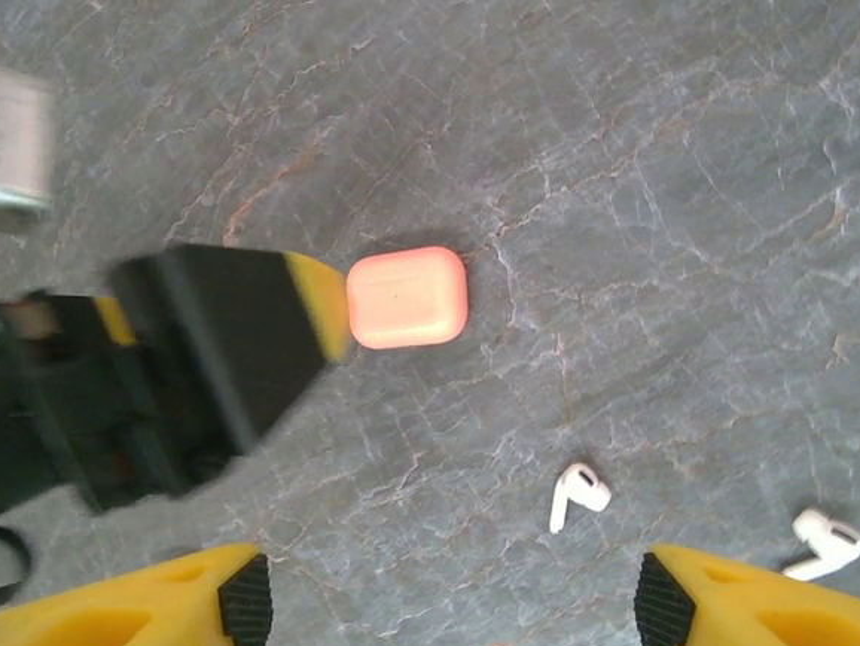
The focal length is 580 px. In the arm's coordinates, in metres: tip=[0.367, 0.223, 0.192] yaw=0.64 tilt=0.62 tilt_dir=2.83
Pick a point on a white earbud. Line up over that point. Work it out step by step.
White earbud: at (836, 544)
Going straight down, the gripper lands at: (604, 445)
Error right in the image ≈ 0.085 m
Error up in the image ≈ -0.032 m
Image right, in the arm's axes = (cos(yaw), sin(yaw)) = (cos(0.64), sin(0.64)) = (0.802, 0.597)
Image up, in the arm's axes = (-sin(yaw), cos(yaw)) = (-0.597, 0.802)
Move = error right * image right + error up * image up = 0.085 * (0.802, 0.597) + (-0.032) * (-0.597, 0.802) = (0.087, 0.025) m
New position = tip + move = (0.367, 0.223) + (0.087, 0.025) = (0.454, 0.248) m
Length of the move = sqrt(0.087^2 + 0.025^2) = 0.091 m
Already lined up (within 0.02 m)? 0.091 >= 0.02, so no
